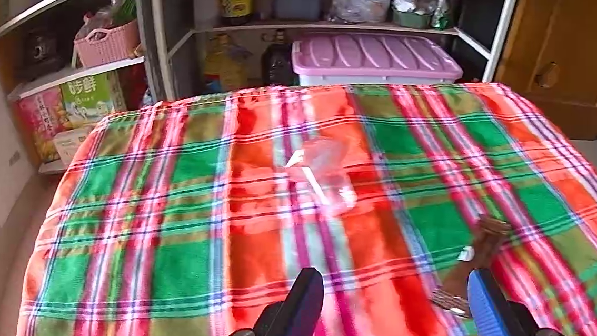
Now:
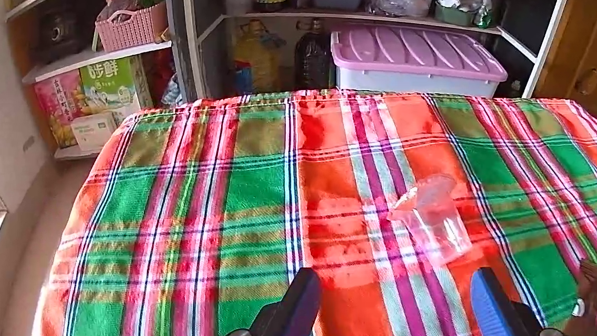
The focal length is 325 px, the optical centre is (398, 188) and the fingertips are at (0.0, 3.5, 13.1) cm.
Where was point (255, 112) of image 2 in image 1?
[202, 108]
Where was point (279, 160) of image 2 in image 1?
[217, 144]
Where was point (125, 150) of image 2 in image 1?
[99, 144]
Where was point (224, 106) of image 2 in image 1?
[178, 105]
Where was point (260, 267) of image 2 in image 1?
[191, 221]
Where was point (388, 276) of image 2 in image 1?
[288, 224]
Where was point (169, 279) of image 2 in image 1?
[125, 233]
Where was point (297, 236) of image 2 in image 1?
[221, 197]
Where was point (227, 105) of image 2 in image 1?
[181, 104]
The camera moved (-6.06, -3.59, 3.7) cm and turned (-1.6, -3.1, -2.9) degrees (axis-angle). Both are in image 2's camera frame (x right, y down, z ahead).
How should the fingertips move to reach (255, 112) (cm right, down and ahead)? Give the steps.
Match in image 1: (202, 108)
Lens distortion: too large to triangulate
Estimated depth ≈ 26.5 cm
Right of the camera ≈ -12.9 cm
Down from the camera ≈ -6.9 cm
Offset = (right, down, depth) − fingertips = (-12.9, -6.9, 26.5) − (0.0, 3.5, 13.1) = (-12.9, -10.4, 13.4) cm
Would closing now pinch that exact spot? no
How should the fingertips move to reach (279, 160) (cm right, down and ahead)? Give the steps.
Match in image 1: (217, 144)
Lens distortion: too large to triangulate
Estimated depth ≈ 23.6 cm
Right of the camera ≈ -9.1 cm
Down from the camera ≈ -2.1 cm
Offset = (right, down, depth) − fingertips = (-9.1, -2.1, 23.6) − (0.0, 3.5, 13.1) = (-9.1, -5.6, 10.5) cm
Would closing now pinch that exact spot? no
